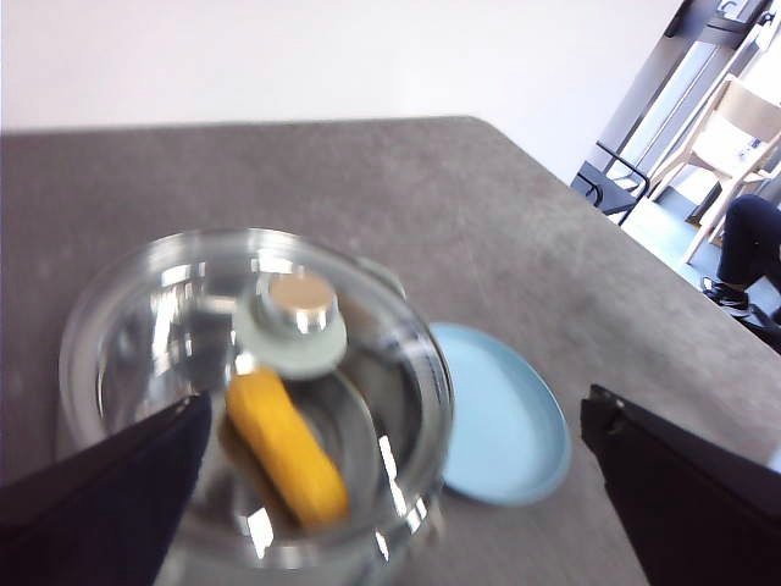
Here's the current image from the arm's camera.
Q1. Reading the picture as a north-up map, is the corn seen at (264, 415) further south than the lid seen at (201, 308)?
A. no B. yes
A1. B

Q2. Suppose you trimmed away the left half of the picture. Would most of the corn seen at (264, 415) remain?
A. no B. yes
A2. A

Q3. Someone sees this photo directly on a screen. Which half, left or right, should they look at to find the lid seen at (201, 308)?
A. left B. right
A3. A

